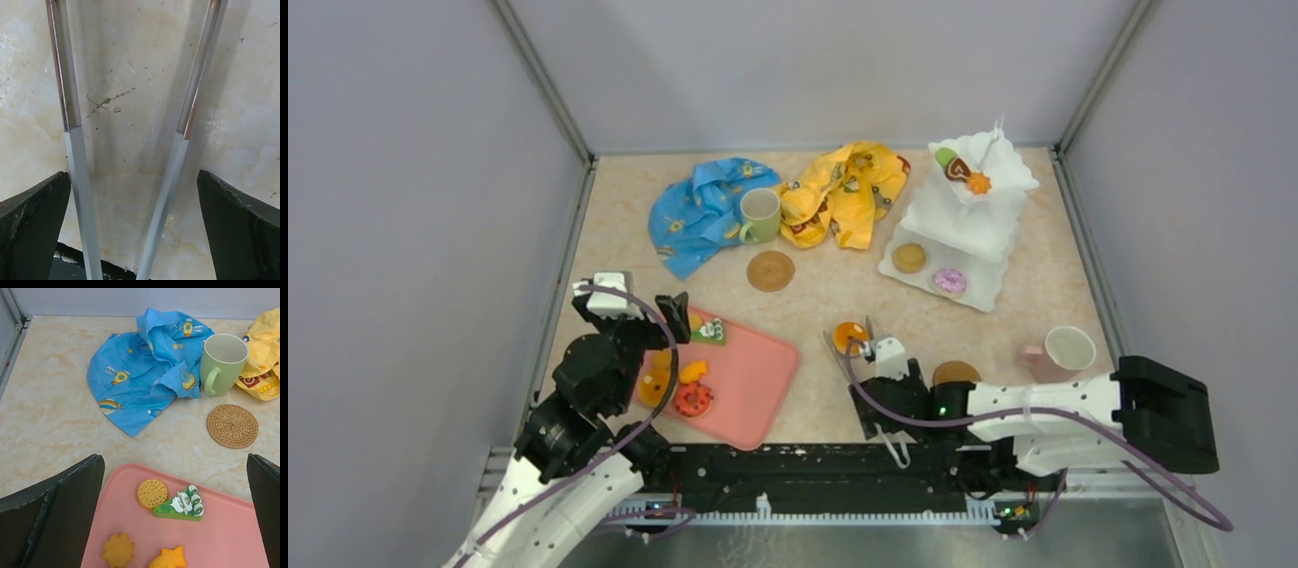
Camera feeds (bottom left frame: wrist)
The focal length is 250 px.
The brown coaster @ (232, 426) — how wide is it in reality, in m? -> 0.100
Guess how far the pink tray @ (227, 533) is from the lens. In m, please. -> 0.372
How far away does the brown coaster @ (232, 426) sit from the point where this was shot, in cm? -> 47.7
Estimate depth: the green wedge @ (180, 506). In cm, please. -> 35.3
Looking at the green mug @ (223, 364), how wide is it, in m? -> 0.077
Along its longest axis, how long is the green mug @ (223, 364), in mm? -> 119
